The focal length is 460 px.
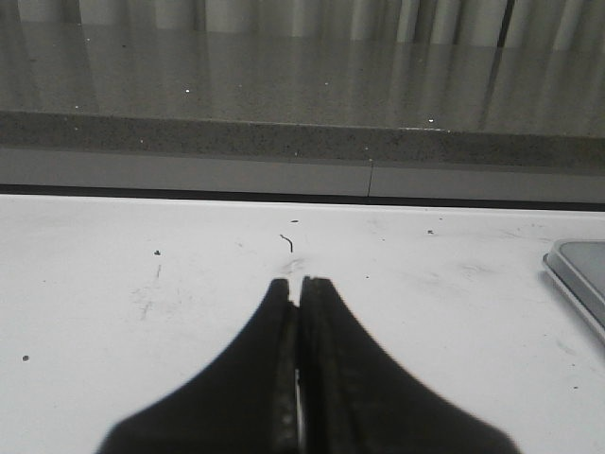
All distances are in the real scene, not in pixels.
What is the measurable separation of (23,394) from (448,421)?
31.8cm

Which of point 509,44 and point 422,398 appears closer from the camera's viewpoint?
point 422,398

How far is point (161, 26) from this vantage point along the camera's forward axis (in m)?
1.065

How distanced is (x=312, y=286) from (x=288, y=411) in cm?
4.6

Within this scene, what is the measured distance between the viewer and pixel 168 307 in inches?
14.75

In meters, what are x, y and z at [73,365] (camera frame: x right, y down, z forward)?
(-0.157, 0.109, 0.318)

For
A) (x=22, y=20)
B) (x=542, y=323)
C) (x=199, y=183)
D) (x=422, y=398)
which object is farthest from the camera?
(x=22, y=20)

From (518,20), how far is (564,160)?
2.232ft

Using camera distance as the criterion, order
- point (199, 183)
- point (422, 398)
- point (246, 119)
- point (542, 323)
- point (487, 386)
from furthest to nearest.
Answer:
point (199, 183) > point (246, 119) > point (542, 323) > point (487, 386) > point (422, 398)

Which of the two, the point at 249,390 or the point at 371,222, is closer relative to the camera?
the point at 249,390

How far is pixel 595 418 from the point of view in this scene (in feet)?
0.987

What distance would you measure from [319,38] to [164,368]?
2.964 feet

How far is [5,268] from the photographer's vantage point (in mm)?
409

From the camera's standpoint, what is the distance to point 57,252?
1.427 ft

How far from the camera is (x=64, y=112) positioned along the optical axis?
0.495 meters

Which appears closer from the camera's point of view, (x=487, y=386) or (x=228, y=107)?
(x=487, y=386)

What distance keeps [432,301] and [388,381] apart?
1.125 feet

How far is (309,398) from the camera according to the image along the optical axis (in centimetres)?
9.0

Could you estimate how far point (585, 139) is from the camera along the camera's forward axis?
20.28 inches

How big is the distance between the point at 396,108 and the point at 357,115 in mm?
66

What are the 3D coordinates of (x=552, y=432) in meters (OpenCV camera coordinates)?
(0.155, 0.141, 0.291)

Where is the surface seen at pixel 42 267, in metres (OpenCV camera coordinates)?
(-0.231, 0.054, 0.413)

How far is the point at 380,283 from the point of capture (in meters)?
0.417
